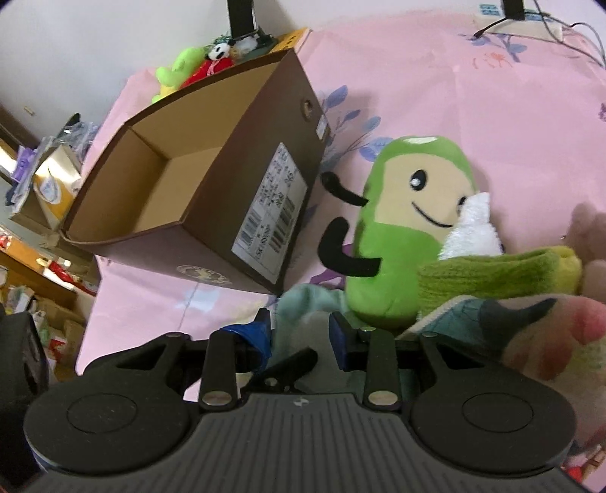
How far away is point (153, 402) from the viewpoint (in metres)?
0.05

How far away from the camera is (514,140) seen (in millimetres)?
192

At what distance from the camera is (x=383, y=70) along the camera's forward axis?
12.28 inches

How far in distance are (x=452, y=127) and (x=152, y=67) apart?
85.7 cm

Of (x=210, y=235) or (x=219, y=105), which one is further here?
(x=219, y=105)

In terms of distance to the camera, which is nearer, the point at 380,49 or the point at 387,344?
the point at 387,344

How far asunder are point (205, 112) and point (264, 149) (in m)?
0.18

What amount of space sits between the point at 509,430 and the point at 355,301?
0.12 meters

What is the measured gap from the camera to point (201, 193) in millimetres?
148

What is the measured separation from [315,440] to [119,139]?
0.47m

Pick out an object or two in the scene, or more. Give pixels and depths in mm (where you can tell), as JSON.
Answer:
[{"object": "green plush", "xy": [398, 247], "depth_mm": 151}, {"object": "floral cushion", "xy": [530, 334]}, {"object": "open brown box", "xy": [212, 212], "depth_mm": 156}]

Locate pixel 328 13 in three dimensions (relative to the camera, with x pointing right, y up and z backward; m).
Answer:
(0.054, 0.494, -0.440)

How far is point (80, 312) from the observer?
153.2 cm

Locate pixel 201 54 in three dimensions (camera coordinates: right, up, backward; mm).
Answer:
(-261, 497, -568)

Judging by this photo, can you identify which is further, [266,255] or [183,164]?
[183,164]

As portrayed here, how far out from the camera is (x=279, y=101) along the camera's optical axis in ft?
0.66

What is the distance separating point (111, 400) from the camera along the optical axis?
50 mm

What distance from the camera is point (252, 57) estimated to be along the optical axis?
49.7 cm
